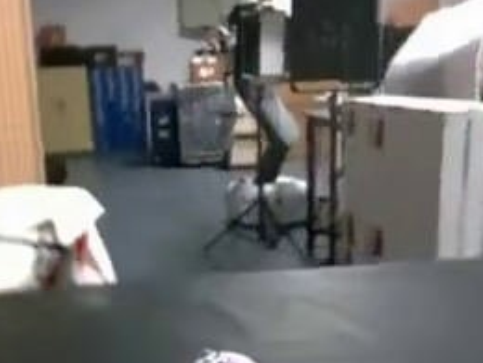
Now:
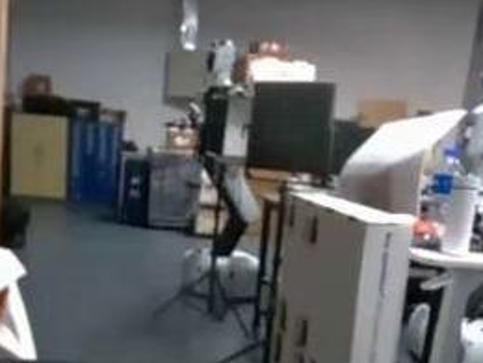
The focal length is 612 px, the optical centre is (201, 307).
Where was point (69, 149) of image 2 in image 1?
[92, 99]
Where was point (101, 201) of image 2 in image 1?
[130, 148]
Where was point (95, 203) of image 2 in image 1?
[124, 151]
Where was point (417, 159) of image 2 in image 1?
[472, 47]
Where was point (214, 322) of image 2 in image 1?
[268, 250]
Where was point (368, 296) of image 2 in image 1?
[452, 192]
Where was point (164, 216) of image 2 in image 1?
[197, 153]
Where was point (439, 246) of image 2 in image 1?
out of view
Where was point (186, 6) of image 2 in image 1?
out of view
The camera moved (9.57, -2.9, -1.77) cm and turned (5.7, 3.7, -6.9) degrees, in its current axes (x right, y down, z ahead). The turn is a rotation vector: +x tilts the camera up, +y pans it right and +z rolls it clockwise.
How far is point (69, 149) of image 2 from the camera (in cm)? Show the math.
In image 1: (92, 99)
Lens distortion: small
With the camera's turn undone = (92, 99) rotated by (-5.7, -3.7, 6.9) degrees = (76, 149)
Shift in x = 76 - 69 = 7 px, too small to triangulate
Depth by eye ~ 750.8 cm
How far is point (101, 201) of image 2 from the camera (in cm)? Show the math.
In image 1: (130, 148)
Lens distortion: small
With the camera's turn undone = (130, 148) rotated by (-5.7, -3.7, 6.9) degrees = (107, 201)
Shift in x = 107 - 101 = 6 px, too small to triangulate
Depth by eye ~ 764.0 cm
